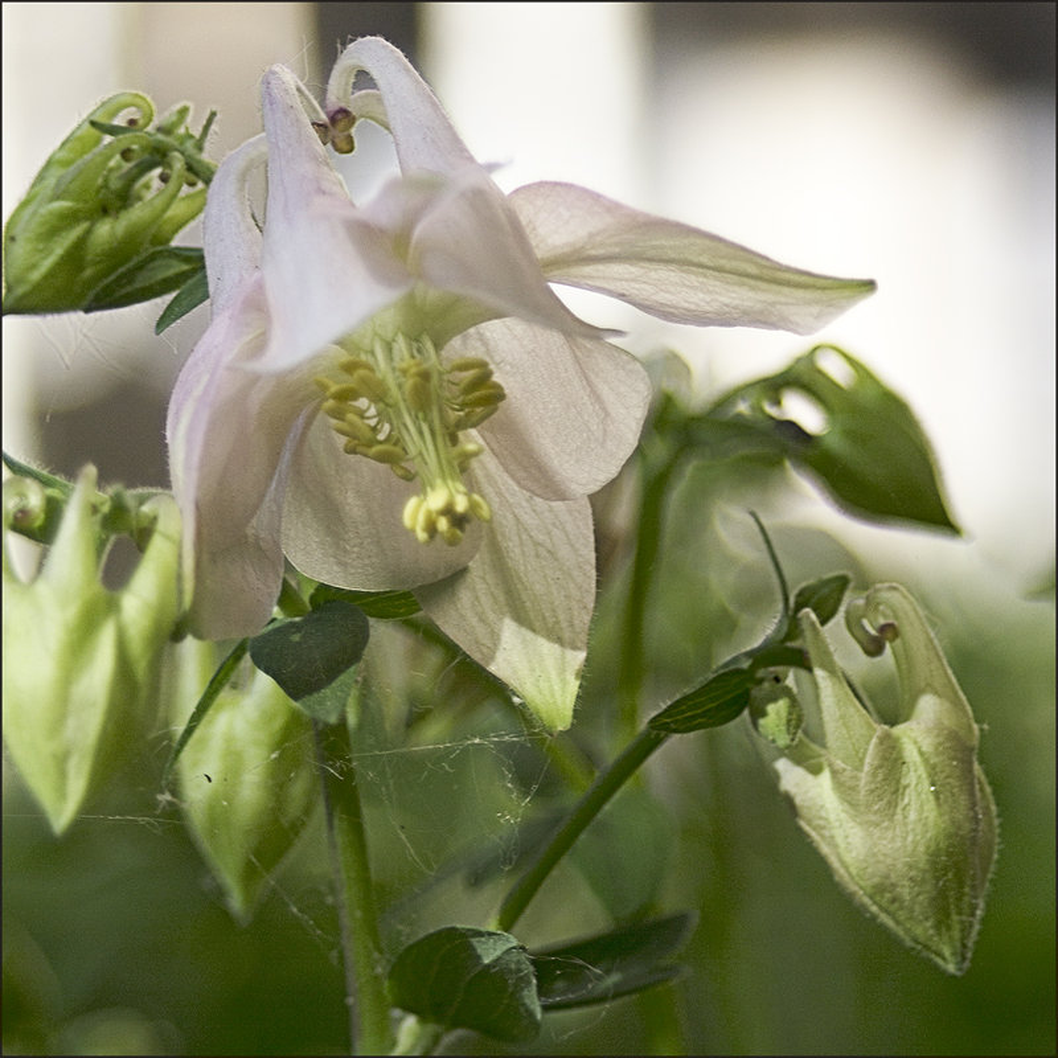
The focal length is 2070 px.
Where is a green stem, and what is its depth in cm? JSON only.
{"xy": [642, 589], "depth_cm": 21.6}
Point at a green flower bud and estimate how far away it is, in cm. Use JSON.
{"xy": [897, 786], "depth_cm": 16.8}
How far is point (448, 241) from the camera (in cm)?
14.5
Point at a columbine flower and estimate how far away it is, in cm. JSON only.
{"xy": [429, 377], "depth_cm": 16.0}
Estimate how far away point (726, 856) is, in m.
0.27
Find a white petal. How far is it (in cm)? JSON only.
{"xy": [672, 265], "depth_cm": 15.5}
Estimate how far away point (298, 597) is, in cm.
16.4
